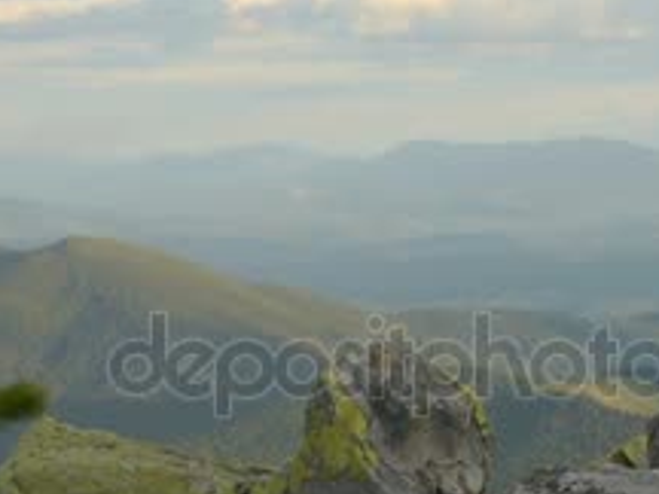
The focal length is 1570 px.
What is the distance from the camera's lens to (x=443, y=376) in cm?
2483

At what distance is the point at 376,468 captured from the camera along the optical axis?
73.4ft

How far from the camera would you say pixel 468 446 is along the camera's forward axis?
2383cm

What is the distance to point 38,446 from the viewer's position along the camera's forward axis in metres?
26.2

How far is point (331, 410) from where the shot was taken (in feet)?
75.3

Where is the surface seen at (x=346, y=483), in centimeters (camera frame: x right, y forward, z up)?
(24, 2213, -331)

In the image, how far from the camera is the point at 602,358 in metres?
36.0

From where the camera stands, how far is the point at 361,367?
2423 cm

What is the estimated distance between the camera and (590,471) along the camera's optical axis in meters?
21.5

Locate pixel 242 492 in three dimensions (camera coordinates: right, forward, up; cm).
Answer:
(-135, 2487, -384)

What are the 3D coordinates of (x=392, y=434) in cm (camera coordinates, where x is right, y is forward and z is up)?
(93, 2329, -277)

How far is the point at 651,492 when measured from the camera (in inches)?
792
